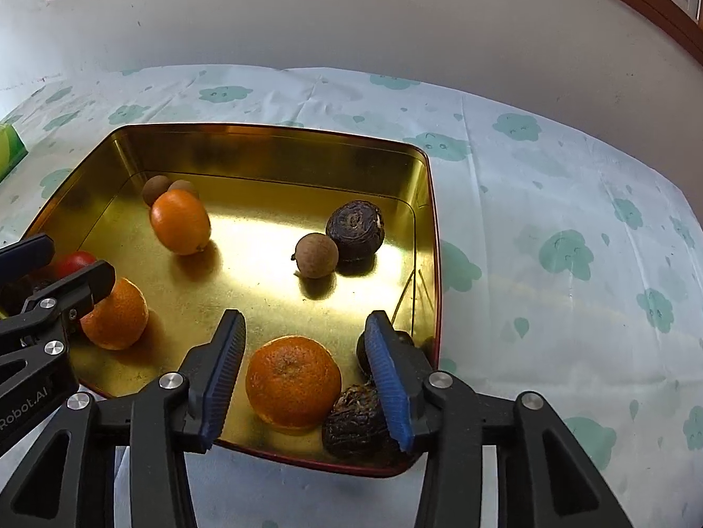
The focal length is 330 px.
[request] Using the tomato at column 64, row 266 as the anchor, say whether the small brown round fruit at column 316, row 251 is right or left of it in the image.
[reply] right
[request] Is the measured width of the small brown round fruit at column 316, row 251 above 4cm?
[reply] Nope.
